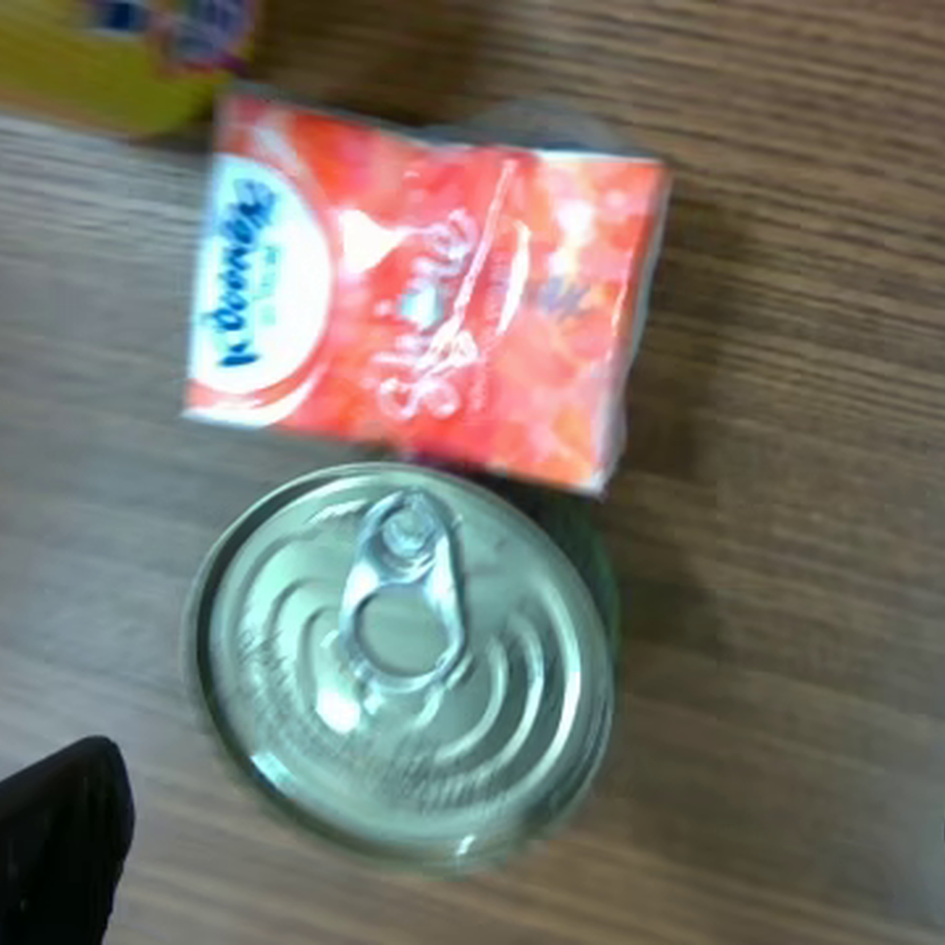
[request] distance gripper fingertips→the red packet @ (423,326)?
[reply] 70 millimeters
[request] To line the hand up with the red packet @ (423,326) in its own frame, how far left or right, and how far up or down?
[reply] left by 18 millimeters / up by 37 millimeters
